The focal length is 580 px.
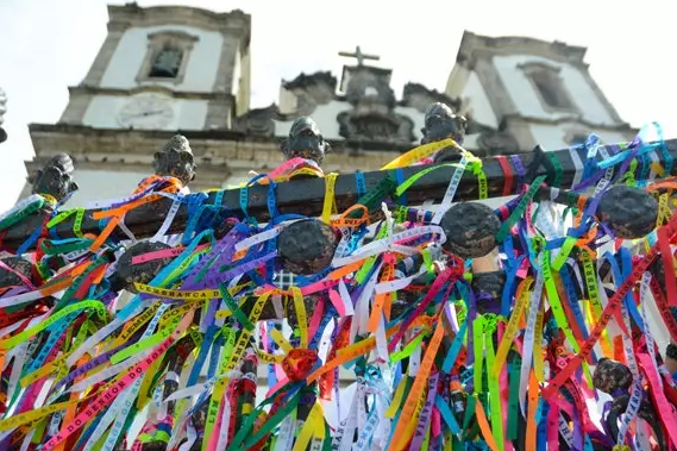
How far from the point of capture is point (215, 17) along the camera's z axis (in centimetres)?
1636

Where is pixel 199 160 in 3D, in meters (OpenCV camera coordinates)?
(-2.63, -1.24, 10.88)

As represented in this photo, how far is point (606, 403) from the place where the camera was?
86.2 inches

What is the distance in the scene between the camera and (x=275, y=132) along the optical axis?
13399mm

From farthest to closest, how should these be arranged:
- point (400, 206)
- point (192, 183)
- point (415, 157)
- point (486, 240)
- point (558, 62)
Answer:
point (558, 62) → point (192, 183) → point (415, 157) → point (400, 206) → point (486, 240)

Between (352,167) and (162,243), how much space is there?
9675 millimetres

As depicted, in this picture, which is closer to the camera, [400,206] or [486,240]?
[486,240]

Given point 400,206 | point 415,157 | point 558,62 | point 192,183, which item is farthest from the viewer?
point 558,62

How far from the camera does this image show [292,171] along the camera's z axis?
2.47 metres

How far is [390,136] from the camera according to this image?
1361 centimetres

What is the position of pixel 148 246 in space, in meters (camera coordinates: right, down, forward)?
(-0.67, 0.07, 2.01)

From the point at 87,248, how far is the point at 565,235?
1.80 meters

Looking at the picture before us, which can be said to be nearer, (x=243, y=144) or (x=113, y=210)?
(x=113, y=210)

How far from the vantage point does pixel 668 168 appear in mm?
2127

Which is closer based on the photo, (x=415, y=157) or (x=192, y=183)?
(x=415, y=157)

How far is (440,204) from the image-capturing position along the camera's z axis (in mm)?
2131

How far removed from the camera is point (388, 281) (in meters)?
1.93

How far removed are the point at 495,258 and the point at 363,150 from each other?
6.49 meters

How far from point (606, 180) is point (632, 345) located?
0.59m

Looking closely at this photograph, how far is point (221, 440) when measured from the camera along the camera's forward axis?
6.08 ft

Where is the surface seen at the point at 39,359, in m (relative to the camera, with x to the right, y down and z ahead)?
(-1.06, 0.48, 2.02)

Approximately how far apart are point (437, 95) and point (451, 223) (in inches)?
584

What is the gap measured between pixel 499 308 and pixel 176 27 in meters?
16.0
